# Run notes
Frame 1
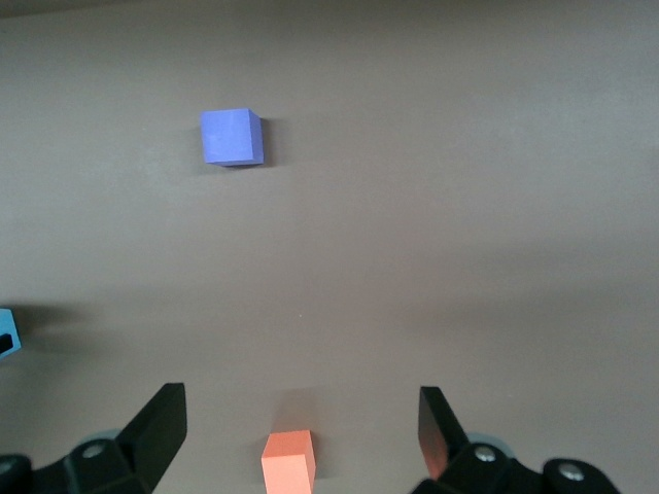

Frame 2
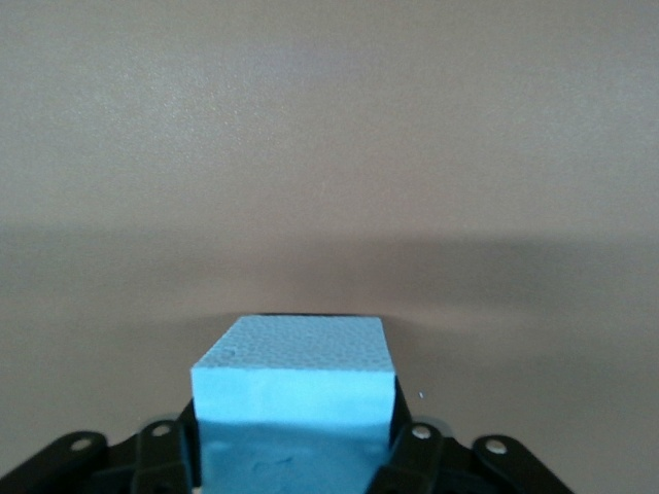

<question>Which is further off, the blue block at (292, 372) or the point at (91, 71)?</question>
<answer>point at (91, 71)</answer>
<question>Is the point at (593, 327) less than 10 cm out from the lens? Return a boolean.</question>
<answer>false</answer>
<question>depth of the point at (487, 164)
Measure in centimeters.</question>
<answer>17.0</answer>
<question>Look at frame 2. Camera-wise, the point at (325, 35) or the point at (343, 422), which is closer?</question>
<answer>point at (343, 422)</answer>
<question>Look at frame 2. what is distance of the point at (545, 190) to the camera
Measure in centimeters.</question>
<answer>17.1</answer>
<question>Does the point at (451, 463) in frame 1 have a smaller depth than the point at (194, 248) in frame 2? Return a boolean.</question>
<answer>true</answer>
